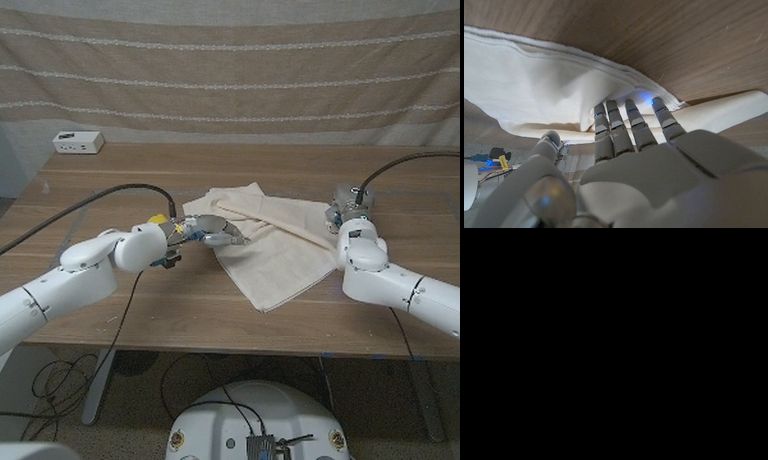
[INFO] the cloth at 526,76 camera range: 13 cm
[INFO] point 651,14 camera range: 10 cm
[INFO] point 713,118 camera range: 19 cm
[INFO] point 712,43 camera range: 12 cm
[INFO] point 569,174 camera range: 89 cm
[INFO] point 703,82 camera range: 16 cm
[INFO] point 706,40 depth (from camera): 11 cm
